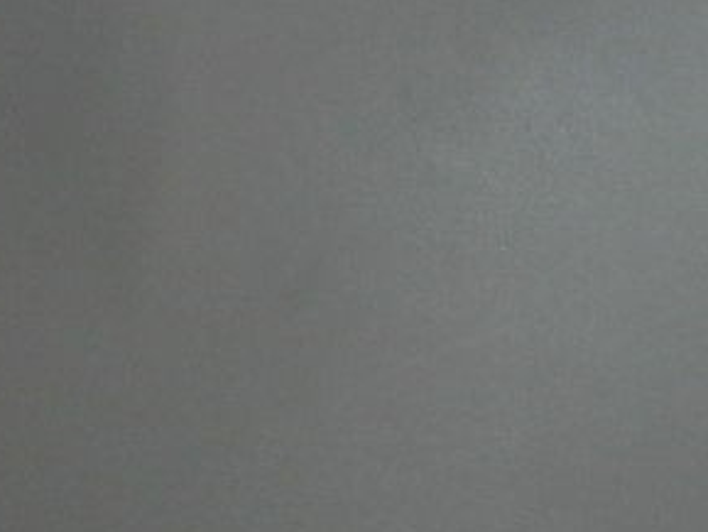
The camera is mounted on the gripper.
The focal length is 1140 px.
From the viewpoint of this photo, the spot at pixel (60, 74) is 28 centimetres away.
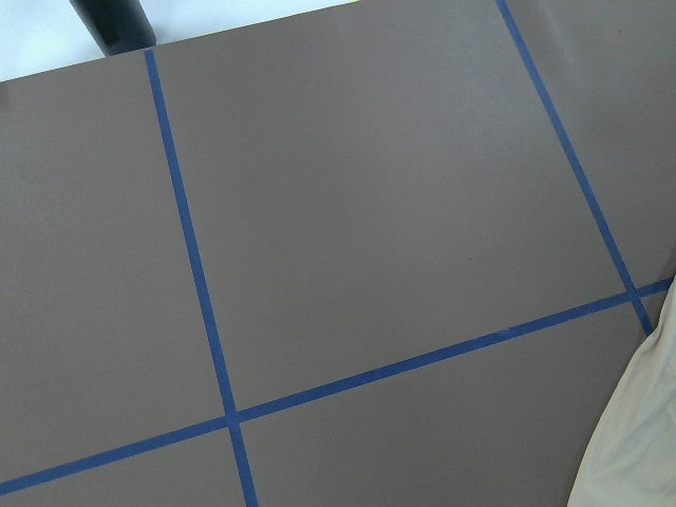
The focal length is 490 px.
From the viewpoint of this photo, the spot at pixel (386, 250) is 48 centimetres away.
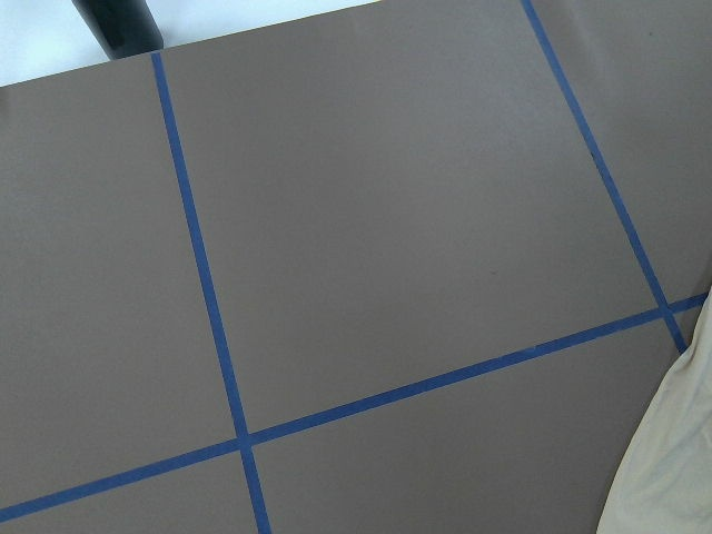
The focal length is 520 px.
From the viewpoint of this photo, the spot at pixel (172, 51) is 53 centimetres away.
